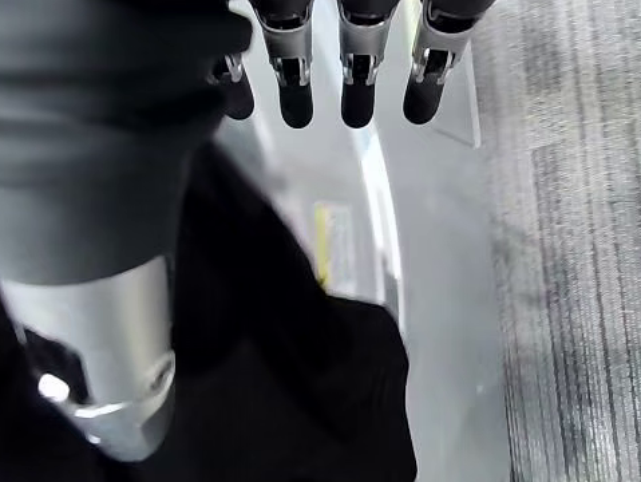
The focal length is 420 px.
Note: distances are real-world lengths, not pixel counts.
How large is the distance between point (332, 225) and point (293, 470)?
110 millimetres

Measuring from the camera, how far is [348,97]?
0.160 meters

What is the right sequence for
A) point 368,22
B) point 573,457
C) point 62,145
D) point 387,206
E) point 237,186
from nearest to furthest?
1. point 62,145
2. point 368,22
3. point 237,186
4. point 387,206
5. point 573,457

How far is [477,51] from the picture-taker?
380 millimetres

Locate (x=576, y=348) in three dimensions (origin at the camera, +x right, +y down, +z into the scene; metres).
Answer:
(0.207, 0.087, 0.340)

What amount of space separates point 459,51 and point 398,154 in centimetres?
12.7

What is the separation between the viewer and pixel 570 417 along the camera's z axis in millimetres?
344

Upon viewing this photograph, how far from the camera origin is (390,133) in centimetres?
25.1

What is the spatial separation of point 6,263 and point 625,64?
1.292 feet

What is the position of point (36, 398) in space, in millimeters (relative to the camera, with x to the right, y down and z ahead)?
(-88, 49, 133)

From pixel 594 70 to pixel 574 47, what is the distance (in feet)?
0.082

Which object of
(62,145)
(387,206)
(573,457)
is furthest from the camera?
(573,457)

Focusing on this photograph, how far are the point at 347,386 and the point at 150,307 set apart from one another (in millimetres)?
121

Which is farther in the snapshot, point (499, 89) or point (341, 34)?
point (499, 89)

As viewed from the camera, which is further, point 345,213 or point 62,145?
point 345,213

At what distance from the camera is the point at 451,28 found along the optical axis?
0.375ft

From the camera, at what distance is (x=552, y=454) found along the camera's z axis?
0.355 meters

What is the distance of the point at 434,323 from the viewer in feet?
0.863

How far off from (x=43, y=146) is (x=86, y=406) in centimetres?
4.7

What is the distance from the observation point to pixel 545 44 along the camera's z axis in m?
0.343

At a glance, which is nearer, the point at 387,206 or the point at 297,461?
the point at 297,461

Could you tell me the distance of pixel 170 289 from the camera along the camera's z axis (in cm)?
7.3

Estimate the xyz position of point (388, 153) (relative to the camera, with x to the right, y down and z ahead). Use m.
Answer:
(0.040, -0.052, 0.245)
